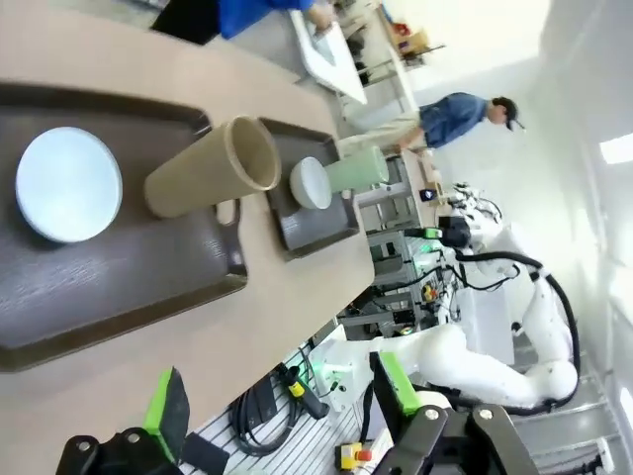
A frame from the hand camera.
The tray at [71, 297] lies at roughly 31cm from the camera.
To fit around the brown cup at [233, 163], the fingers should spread 7cm.
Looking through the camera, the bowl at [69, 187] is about 31cm away.
